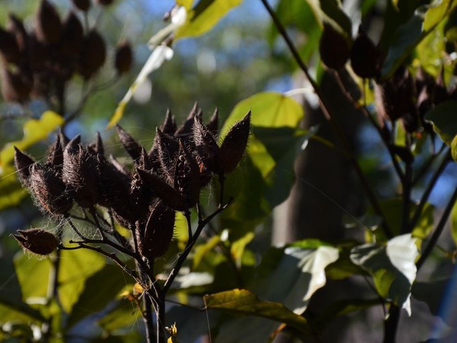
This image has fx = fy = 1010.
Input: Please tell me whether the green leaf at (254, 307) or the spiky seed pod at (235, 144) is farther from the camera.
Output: the green leaf
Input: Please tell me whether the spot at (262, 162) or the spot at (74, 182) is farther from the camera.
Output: the spot at (262, 162)
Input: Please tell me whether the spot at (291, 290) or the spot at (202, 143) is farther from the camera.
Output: the spot at (291, 290)
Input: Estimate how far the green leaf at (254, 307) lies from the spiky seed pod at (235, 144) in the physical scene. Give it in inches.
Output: 5.6 inches
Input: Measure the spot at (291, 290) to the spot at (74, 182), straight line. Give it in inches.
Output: 8.5 inches
